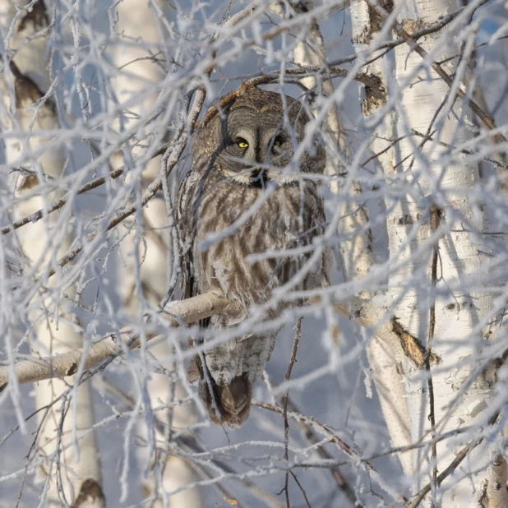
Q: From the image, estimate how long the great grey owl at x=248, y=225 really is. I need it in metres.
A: I'd guess 0.624 m.
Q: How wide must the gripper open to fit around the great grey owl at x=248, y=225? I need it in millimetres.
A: Something like 282 mm.
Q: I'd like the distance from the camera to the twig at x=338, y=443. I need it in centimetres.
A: Looks like 190.1 cm.
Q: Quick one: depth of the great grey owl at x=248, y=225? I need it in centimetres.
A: It's about 198.3 cm away.
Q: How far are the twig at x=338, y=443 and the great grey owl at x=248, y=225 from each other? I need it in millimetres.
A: ~421 mm
